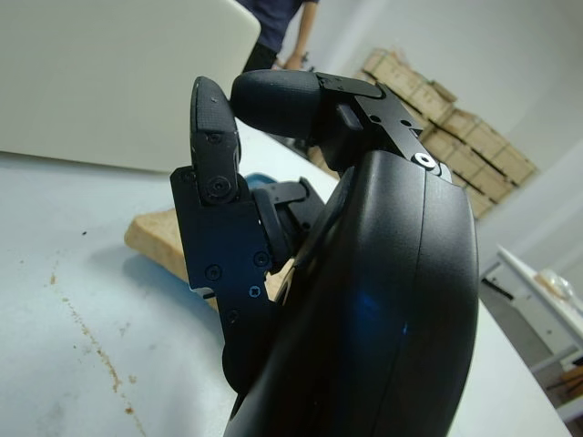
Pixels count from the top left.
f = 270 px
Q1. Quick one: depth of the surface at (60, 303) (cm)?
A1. 14.9

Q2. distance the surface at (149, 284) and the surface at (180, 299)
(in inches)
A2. 0.9

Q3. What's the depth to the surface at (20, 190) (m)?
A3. 0.185

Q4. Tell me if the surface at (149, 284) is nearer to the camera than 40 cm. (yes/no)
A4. yes

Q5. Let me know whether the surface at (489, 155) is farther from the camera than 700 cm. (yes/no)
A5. no

